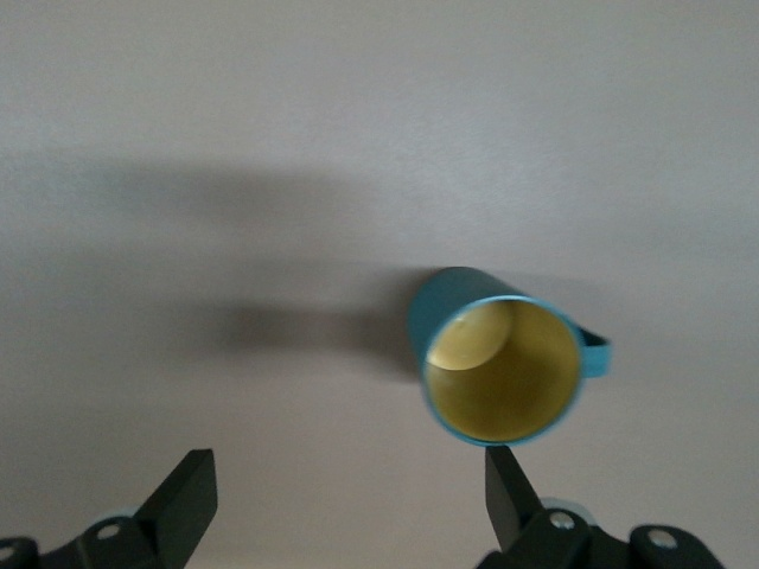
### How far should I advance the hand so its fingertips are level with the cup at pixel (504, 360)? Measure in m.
0.148 m

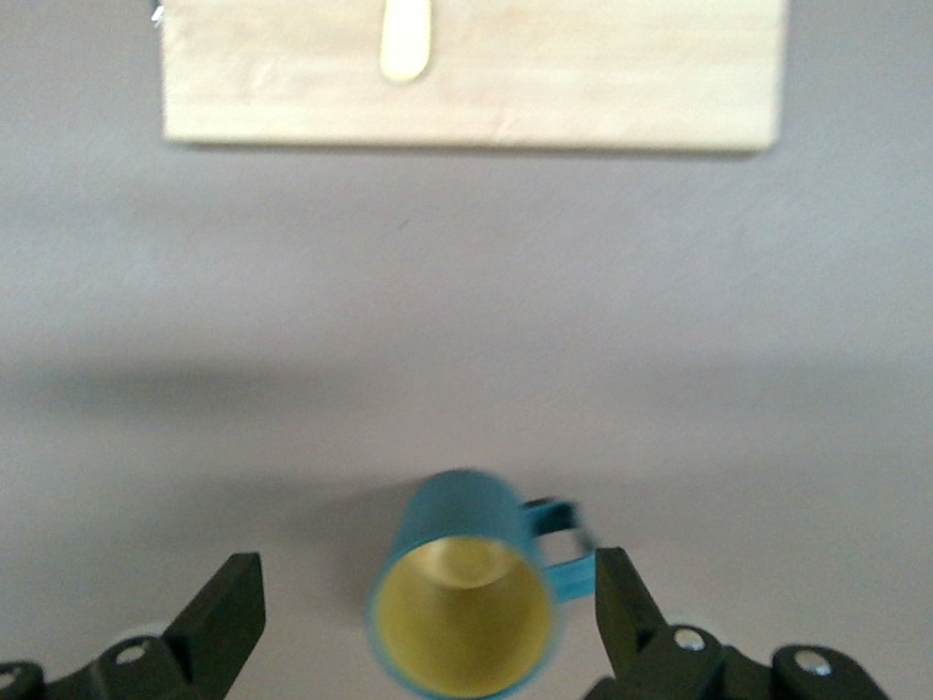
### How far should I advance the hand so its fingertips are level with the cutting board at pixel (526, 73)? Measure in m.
0.157 m

